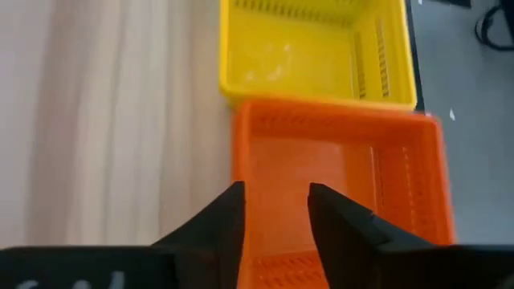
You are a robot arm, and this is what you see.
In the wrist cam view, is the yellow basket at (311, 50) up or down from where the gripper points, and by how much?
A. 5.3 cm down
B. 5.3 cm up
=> B. 5.3 cm up
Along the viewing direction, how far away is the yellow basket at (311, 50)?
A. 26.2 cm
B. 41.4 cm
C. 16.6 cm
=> A. 26.2 cm
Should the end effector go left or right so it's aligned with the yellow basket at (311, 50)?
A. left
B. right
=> B. right
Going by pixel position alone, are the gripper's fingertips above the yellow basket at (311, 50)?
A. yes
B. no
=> B. no
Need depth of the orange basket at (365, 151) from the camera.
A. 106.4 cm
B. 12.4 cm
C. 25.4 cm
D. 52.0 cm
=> C. 25.4 cm
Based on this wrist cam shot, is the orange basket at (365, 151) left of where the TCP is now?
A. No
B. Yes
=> A. No
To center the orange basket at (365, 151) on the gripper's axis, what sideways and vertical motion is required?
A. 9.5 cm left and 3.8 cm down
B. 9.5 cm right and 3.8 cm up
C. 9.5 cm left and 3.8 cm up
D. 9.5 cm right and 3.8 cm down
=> D. 9.5 cm right and 3.8 cm down
